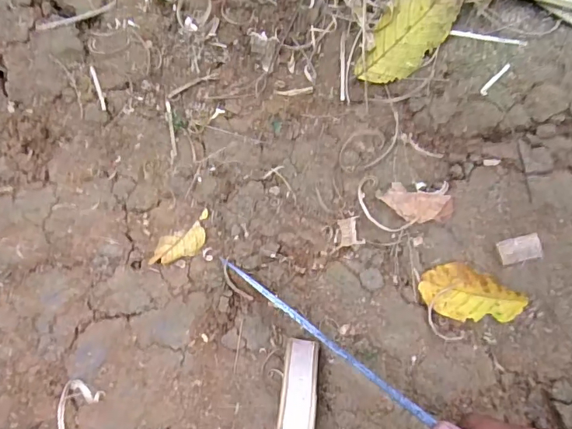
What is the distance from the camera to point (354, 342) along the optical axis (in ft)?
1.269

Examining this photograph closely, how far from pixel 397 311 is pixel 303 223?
0.110 m

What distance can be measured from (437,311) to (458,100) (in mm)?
190

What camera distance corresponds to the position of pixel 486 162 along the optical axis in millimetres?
419

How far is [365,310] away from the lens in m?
0.393

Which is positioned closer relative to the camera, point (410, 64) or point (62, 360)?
point (62, 360)

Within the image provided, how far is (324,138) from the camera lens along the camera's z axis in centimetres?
43.3

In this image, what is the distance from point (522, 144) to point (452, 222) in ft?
0.317

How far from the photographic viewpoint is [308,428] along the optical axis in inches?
13.21

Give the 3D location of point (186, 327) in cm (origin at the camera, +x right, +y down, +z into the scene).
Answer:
(-8.3, 9.4, 38.5)

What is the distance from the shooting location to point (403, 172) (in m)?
0.421

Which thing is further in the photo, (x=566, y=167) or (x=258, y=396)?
(x=566, y=167)

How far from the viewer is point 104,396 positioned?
372 mm

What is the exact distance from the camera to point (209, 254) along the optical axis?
0.405 meters

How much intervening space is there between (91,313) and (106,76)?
0.225 m

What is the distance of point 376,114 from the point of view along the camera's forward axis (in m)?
0.437

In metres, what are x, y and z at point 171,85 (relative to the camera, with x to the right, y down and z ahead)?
(-0.112, -0.126, 0.451)

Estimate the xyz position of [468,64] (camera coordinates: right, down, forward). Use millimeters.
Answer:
(168, -138, 432)

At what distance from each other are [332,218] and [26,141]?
29.4 cm

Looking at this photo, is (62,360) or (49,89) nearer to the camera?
(62,360)

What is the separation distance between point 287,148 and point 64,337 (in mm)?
252
